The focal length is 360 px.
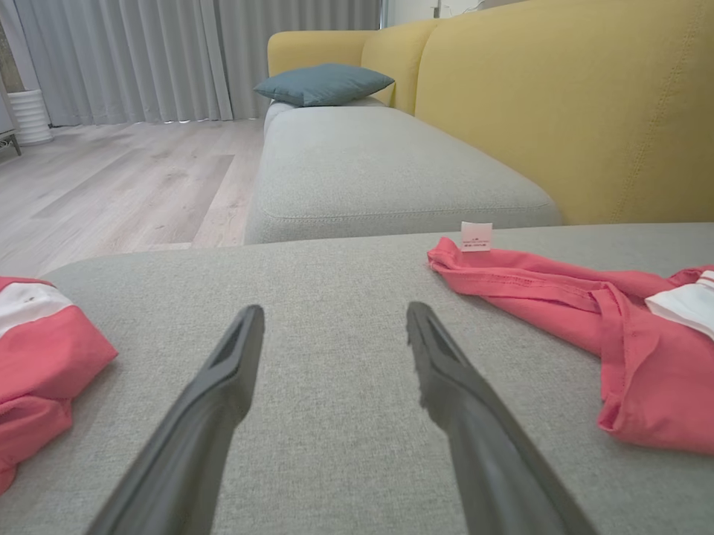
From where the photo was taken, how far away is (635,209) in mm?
620

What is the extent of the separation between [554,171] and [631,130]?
0.161 m

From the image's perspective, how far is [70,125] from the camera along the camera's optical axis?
10.432 ft

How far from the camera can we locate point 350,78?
1633mm

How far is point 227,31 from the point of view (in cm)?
310.2

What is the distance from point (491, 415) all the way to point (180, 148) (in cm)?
274.3

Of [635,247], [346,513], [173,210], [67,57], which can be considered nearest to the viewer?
[346,513]

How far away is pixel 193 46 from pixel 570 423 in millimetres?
3824

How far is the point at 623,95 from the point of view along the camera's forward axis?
1.924ft

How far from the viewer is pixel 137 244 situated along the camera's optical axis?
119.6cm

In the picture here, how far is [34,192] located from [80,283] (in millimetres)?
1859

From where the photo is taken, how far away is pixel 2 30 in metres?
2.268

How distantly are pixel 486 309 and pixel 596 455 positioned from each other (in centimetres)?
12.5

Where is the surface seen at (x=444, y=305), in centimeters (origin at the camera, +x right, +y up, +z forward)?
(7.1, -3.1, 29.9)

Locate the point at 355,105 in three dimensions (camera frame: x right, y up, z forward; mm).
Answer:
(-10, 722, 1641)

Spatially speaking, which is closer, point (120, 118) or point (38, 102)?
point (38, 102)

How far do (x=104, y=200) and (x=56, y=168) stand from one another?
0.815m

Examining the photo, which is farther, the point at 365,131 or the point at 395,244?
the point at 365,131

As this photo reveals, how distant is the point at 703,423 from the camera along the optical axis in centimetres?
18.8

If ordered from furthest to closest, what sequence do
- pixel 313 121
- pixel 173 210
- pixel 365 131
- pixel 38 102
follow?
pixel 38 102, pixel 173 210, pixel 313 121, pixel 365 131

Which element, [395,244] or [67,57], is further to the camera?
[67,57]

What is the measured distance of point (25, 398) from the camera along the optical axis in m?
0.170

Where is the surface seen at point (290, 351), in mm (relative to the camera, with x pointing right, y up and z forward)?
(-47, -59, 253)
